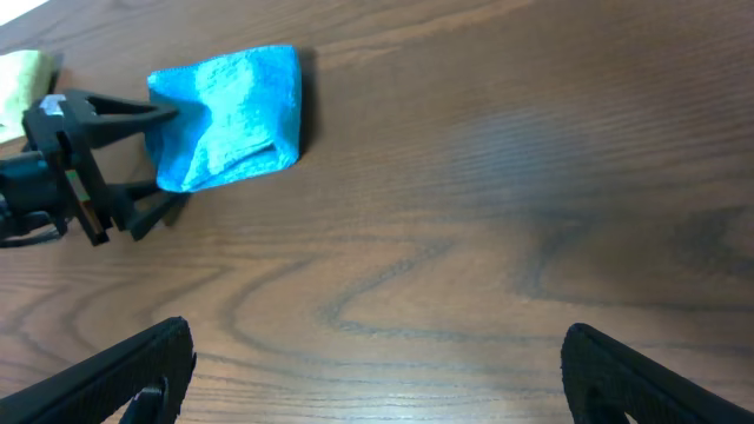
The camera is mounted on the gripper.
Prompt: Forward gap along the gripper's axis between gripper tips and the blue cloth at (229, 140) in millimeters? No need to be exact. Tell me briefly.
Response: The blue cloth: 246 millimetres.

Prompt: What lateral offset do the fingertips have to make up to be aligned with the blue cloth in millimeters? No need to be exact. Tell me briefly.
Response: About 124 millimetres to the left, I think.

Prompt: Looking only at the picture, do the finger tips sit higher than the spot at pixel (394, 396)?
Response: Yes.

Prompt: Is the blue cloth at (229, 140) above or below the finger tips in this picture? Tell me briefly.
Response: In the picture, the blue cloth at (229, 140) is above the finger tips.

